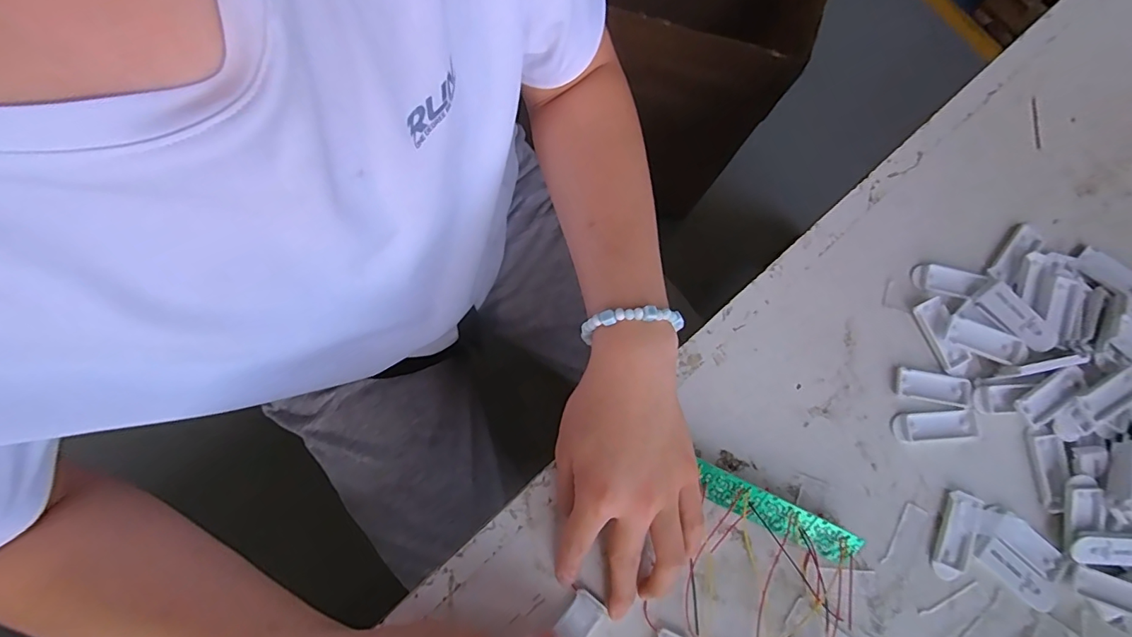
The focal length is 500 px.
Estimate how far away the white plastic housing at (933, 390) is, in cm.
35.4
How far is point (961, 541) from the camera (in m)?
0.34
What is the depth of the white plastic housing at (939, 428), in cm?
35.0
